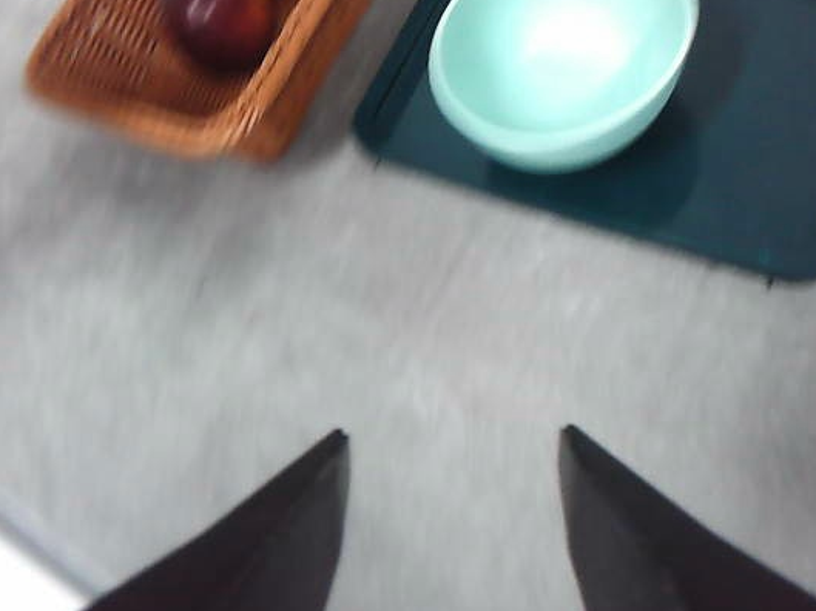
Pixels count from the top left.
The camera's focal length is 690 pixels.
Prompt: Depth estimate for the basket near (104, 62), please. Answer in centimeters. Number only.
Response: 46.0

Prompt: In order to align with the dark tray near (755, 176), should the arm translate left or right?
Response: right

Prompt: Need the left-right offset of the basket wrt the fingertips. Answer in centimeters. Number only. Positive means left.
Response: 22.8

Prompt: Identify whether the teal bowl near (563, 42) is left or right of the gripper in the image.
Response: right

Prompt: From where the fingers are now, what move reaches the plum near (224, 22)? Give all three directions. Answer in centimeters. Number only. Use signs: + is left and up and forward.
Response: 13.3, 6.7, 33.3

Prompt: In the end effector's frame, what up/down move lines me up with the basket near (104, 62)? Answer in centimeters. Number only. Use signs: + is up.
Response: 4.1

